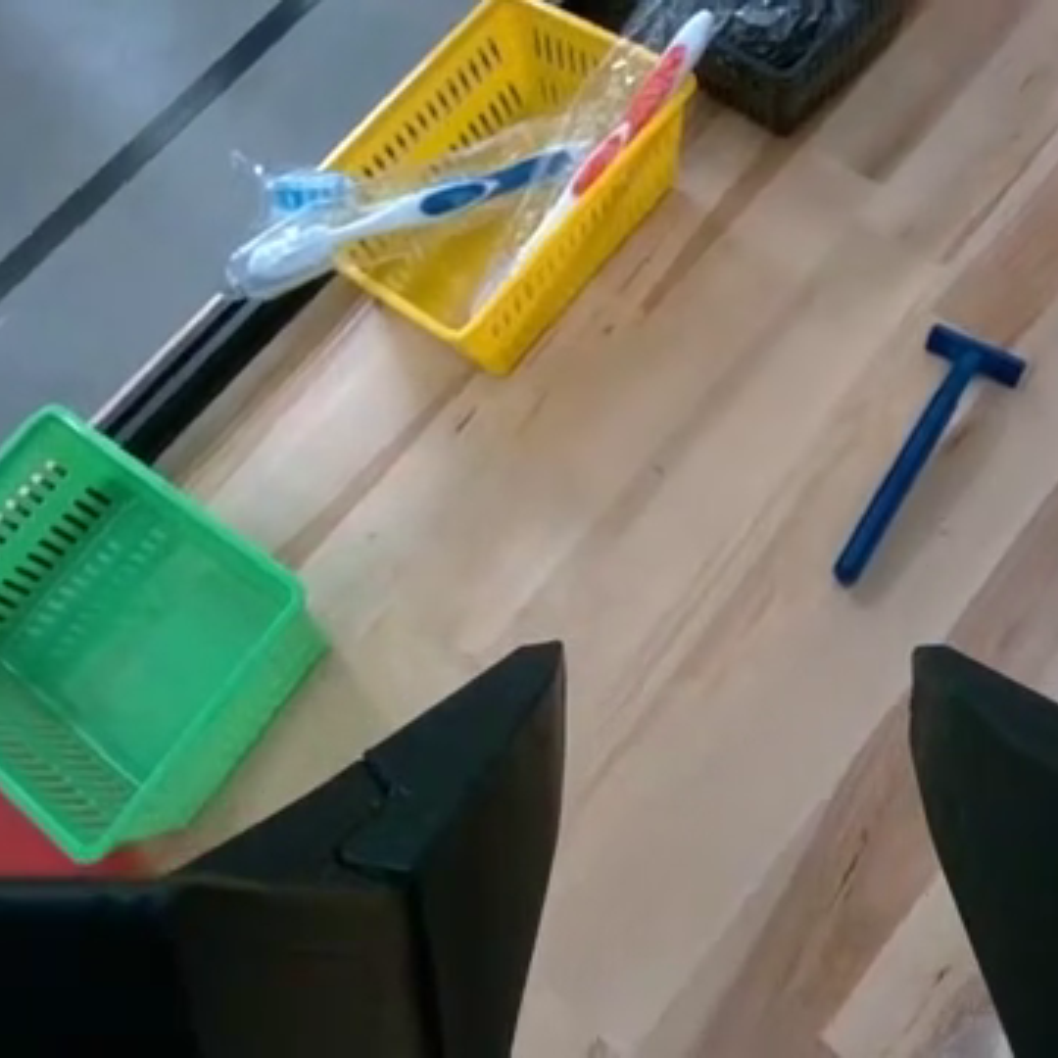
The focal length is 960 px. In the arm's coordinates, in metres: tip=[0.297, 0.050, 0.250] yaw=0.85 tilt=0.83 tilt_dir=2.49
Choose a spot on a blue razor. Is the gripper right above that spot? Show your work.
Blue razor: at (915, 456)
Going straight down, the gripper lands at: (733, 916)
Offset right in the image ≈ 0.075 m
Offset up in the image ≈ 0.160 m
Image right, in the arm's axes = (cos(yaw), sin(yaw)) = (cos(0.85), sin(0.85)) = (0.660, 0.751)
Image up, in the arm's axes = (-sin(yaw), cos(yaw)) = (-0.751, 0.660)
Move = offset right × image right + offset up × image up = 0.075 × (0.660, 0.751) + 0.160 × (-0.751, 0.660) = (-0.071, 0.162) m
Target = tip + move = (0.297, 0.050) + (-0.071, 0.162) = (0.226, 0.212) m
Distance to move = √((-0.071)² + 0.162²) = 0.177 m
Lined up (within 0.02 m)? 0.177 ≥ 0.02, so no
